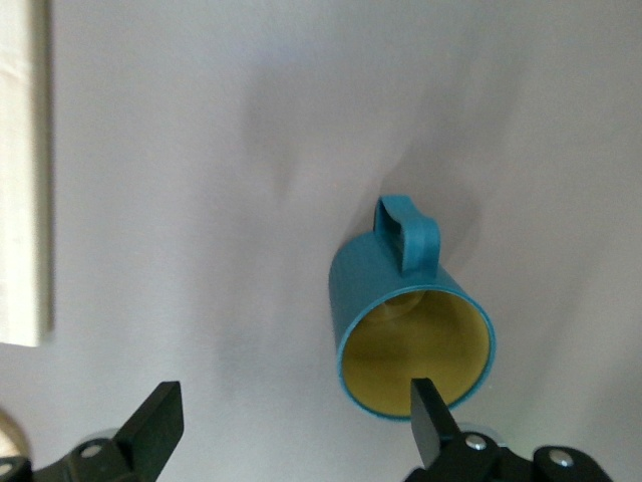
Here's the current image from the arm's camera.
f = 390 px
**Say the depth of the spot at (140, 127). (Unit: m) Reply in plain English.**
The camera depth at the spot at (140, 127) is 0.234 m.

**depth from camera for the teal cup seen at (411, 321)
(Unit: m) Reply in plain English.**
Relative to the camera, the teal cup seen at (411, 321) sits at a depth of 0.262 m.

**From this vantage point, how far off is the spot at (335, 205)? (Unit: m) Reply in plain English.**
Relative to the camera, the spot at (335, 205) sits at a depth of 0.256 m.

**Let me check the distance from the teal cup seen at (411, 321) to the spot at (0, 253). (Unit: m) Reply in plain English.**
The actual distance between the teal cup seen at (411, 321) and the spot at (0, 253) is close to 0.266 m.

